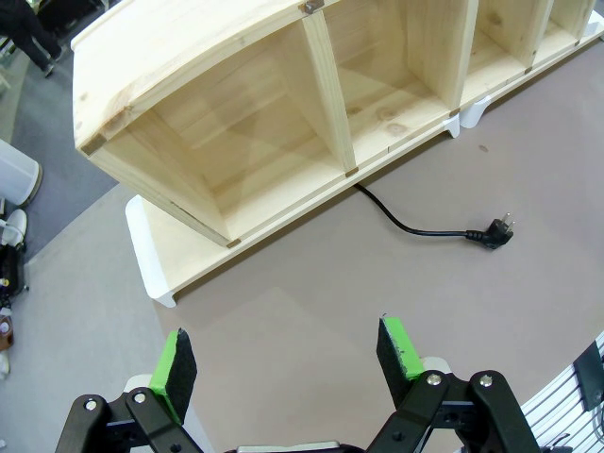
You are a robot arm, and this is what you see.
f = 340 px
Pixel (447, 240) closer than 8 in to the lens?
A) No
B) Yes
A
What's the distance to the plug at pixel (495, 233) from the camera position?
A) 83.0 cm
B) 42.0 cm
B
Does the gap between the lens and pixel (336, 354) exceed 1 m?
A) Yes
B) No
B
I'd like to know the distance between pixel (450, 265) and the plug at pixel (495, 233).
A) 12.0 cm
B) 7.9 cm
B
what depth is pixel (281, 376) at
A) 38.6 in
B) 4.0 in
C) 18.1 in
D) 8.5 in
C
